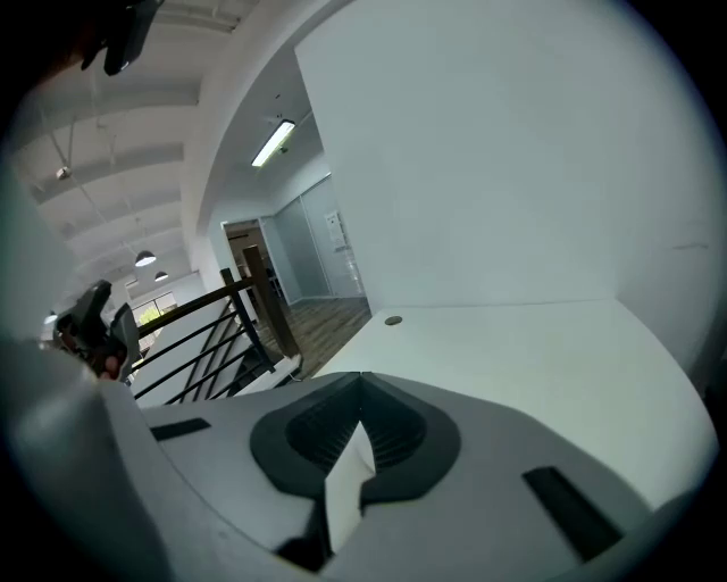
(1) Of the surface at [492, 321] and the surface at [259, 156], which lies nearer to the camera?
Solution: surface at [492, 321]
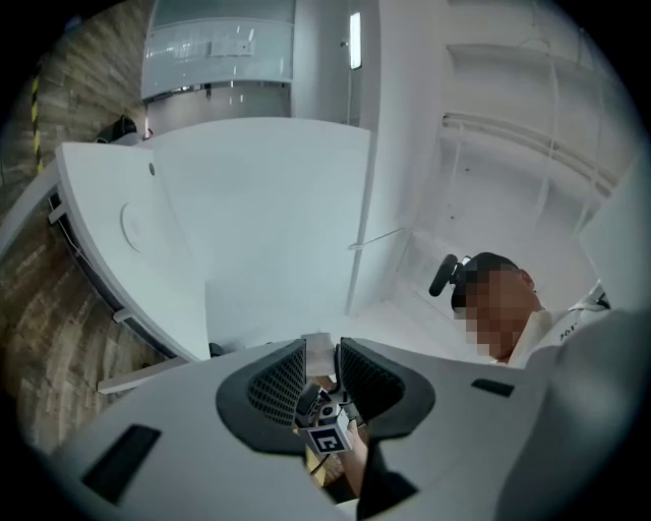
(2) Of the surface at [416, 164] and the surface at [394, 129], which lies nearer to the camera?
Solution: surface at [394, 129]
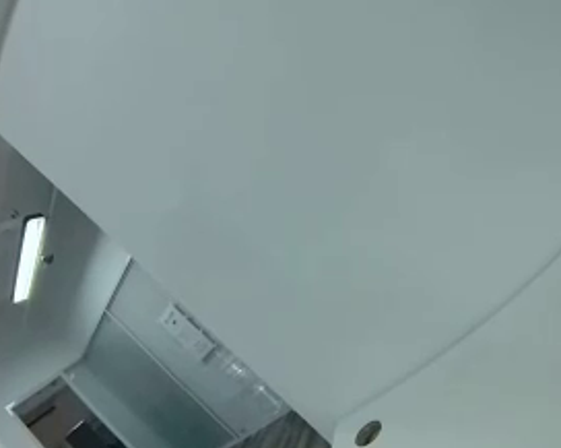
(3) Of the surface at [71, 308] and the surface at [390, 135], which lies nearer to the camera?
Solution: surface at [390, 135]
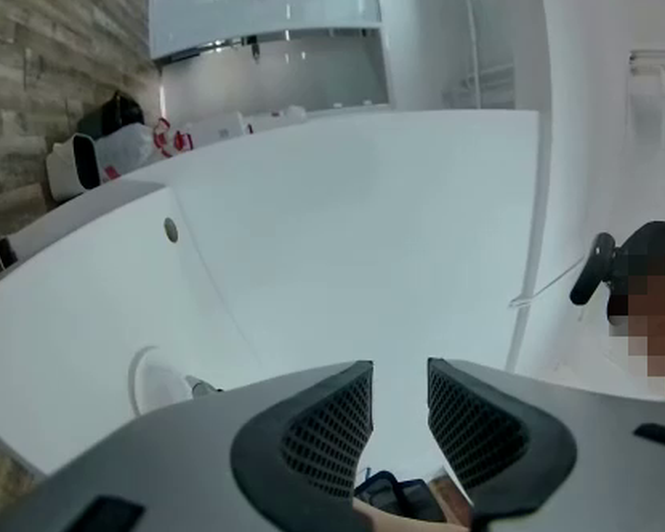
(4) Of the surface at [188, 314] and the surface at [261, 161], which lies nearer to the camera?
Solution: surface at [261, 161]
